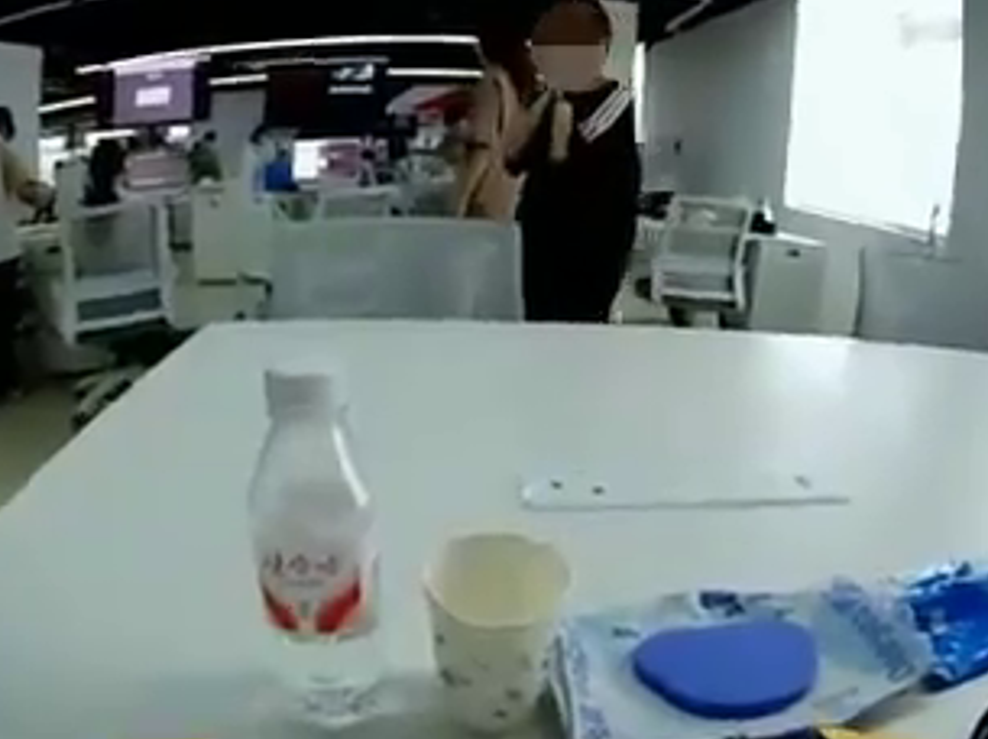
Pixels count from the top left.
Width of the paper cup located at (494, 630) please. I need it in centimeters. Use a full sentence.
Width-wise, the paper cup located at (494, 630) comes in at 5.2 centimeters.
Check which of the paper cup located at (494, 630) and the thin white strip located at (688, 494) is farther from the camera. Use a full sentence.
Depth comparison of the paper cup located at (494, 630) and the thin white strip located at (688, 494): the farther is the thin white strip.
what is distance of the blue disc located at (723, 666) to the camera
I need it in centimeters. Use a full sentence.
From where the picture was taken, the blue disc located at (723, 666) is about 35.1 centimeters away.
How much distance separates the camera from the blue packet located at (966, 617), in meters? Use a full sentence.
The blue packet located at (966, 617) has a depth from the camera of 0.384 meters.
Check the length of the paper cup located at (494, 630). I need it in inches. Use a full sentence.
The physical length of the paper cup located at (494, 630) comes to roughly 3.7 inches.
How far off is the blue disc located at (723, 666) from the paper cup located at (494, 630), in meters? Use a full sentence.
Taking depth into account, the paper cup located at (494, 630) and the blue disc located at (723, 666) are 0.148 meters apart.
